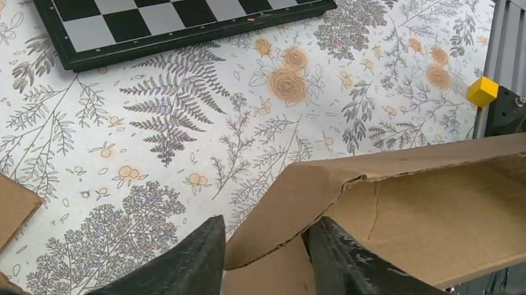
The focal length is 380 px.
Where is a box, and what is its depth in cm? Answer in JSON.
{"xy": [459, 208], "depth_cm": 17.5}
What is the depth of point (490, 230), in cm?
17.5
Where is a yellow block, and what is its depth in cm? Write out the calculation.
Pixel: (482, 90)
Endpoints: (474, 104), (491, 79)
Size in the image = √((491 − 474)² + (104 − 79)²) = 30 px
Actual size ≈ 3.7 cm
Depth = focal length × actual size ÷ size in the image = 380 × 3.7 ÷ 30 = 46.9 cm
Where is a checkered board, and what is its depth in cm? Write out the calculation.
Pixel: (127, 9)
Endpoints: (41, 15), (317, 15)
Size in the image = 317 − 41 = 276 px
Actual size ≈ 29.8 cm
Depth = focal length × actual size ÷ size in the image = 380 × 29.8 ÷ 276 = 41.0 cm
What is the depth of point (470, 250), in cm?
16.7
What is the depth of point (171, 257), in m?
0.097
